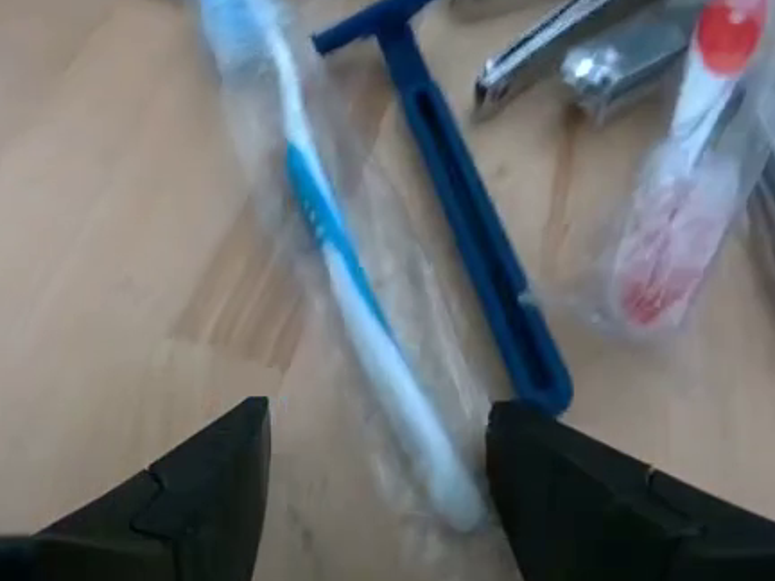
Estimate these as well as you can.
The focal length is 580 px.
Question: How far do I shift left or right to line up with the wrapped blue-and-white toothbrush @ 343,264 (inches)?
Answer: Left 0.2 in.

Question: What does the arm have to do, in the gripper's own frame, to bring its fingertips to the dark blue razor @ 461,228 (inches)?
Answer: Right 0.8 in / up 1.2 in / forward 1.1 in.

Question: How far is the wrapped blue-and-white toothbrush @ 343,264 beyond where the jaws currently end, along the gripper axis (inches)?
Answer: Approximately 0.9 in.

